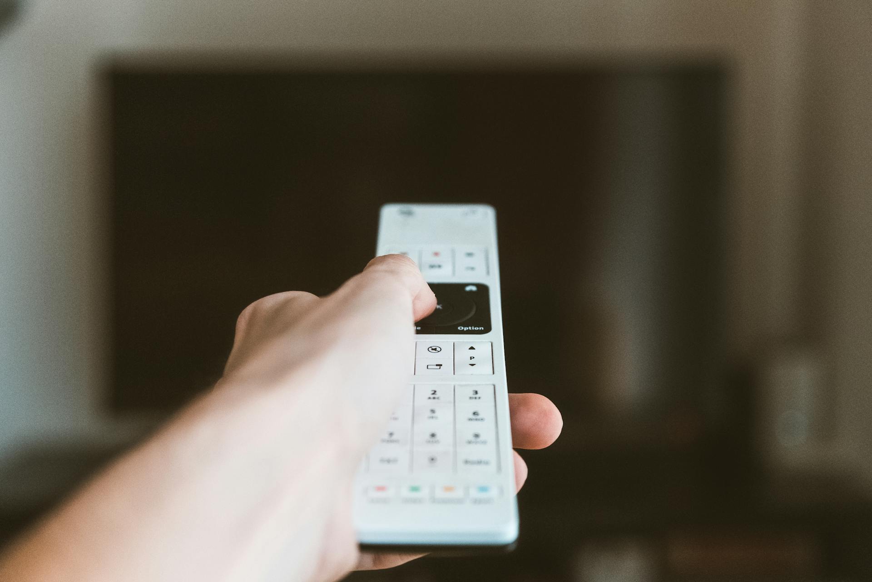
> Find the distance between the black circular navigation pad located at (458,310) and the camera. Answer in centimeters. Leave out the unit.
35.0
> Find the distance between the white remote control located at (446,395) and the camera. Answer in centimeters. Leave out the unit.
31.9
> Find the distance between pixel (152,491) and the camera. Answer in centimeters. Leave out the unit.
24.8
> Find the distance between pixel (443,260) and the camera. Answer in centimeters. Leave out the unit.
37.1
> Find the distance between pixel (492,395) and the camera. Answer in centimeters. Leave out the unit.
31.9
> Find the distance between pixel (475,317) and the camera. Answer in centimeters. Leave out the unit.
34.9
